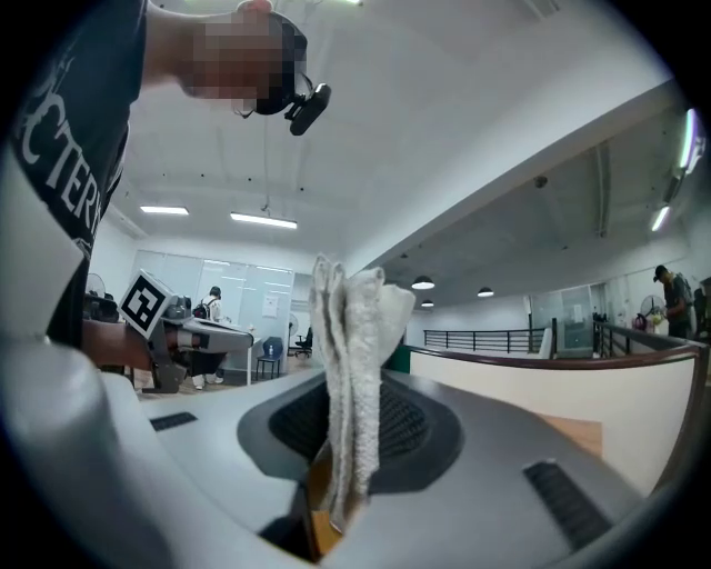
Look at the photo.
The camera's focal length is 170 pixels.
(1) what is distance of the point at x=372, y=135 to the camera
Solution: Approximately 6.6 feet.
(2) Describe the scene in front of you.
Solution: You are in a large indoor workspace with white walls, ceiling lights, glass partitions and dark railings. A piece of white fabric stands upright at your gripper, and a person in a dark shirt wearing a head-mounted device is close by on the left. Other people are farther back in the room.
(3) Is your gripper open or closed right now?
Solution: It looks closed around the white cloth it is holding.
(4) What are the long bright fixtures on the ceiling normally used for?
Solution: They are normally used to light up the room.
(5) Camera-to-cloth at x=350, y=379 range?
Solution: It's roughly 0.3 feet from the lens.
